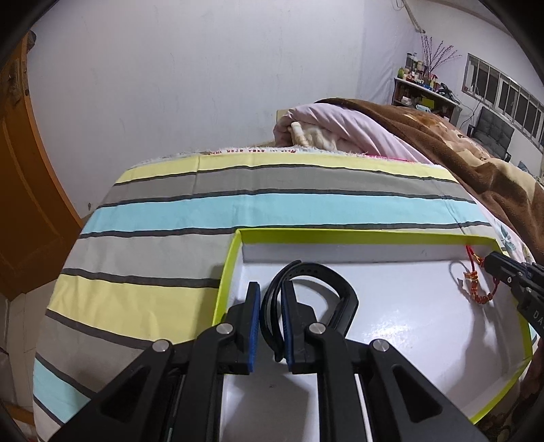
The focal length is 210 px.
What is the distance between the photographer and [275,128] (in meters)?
0.591

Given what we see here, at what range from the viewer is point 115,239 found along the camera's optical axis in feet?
0.550

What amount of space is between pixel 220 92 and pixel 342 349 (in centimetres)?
115.6

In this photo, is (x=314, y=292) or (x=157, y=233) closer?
(x=314, y=292)

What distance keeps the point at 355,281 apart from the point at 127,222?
221mm

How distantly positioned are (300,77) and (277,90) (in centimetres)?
19.7

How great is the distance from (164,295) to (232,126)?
3.716 feet

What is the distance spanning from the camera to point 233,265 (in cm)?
12.3

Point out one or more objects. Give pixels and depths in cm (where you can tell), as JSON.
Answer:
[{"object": "looped black band", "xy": [340, 289]}, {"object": "orange door", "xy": [20, 204]}, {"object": "striped cloth", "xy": [272, 204], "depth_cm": 19.9}]

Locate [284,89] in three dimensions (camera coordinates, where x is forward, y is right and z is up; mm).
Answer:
(1039, 92, 867)

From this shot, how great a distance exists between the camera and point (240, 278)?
142 millimetres

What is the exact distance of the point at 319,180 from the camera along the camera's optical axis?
0.228 m

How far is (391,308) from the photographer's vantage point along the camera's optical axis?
0.408 ft

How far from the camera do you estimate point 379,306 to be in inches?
4.99

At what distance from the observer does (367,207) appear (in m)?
0.199

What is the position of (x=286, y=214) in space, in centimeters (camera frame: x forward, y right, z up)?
(19.1, 1.6, 1.8)

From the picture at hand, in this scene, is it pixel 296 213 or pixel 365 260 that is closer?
pixel 365 260

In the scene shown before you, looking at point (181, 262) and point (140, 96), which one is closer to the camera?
point (181, 262)
